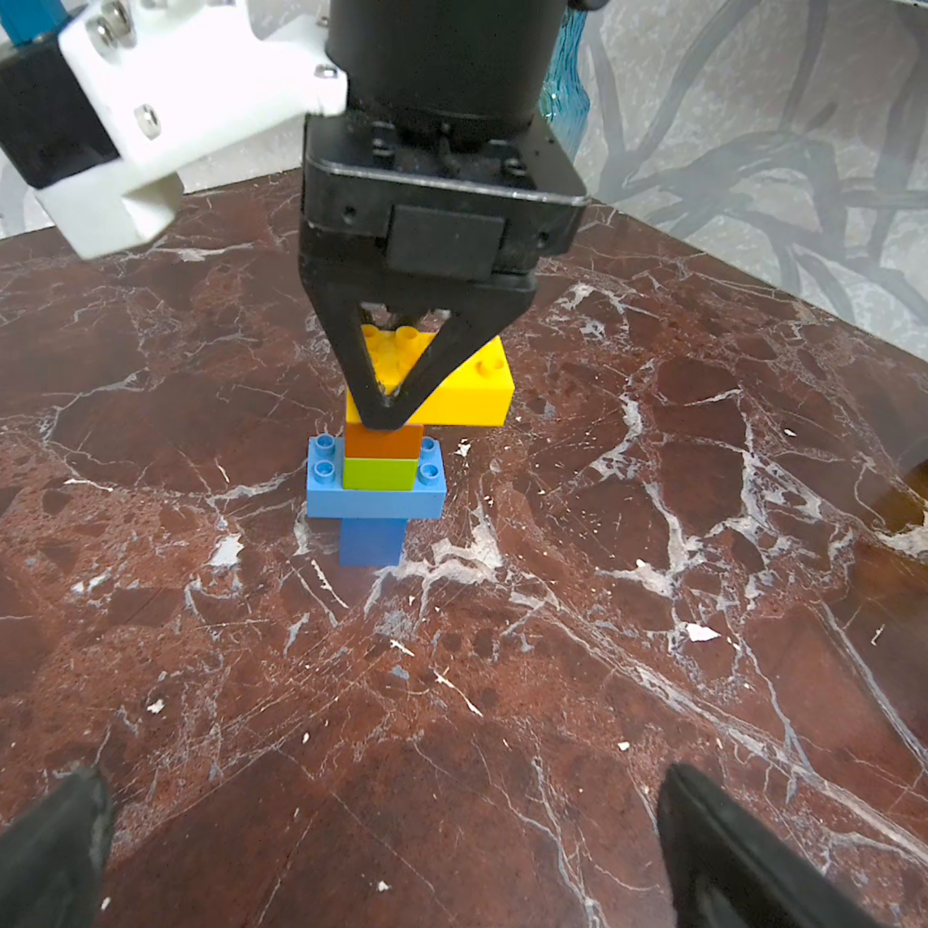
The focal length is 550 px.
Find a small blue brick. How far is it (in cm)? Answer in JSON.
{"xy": [372, 539], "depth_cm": 27.9}
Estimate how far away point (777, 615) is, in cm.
29.3
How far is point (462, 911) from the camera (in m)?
0.200
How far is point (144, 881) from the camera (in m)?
0.197
